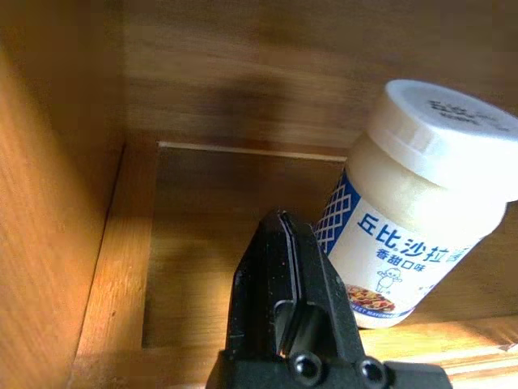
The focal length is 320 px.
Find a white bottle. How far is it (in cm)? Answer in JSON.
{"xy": [426, 184], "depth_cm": 10.3}
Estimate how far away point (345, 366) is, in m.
0.061
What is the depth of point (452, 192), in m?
0.101
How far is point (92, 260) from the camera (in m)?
0.140
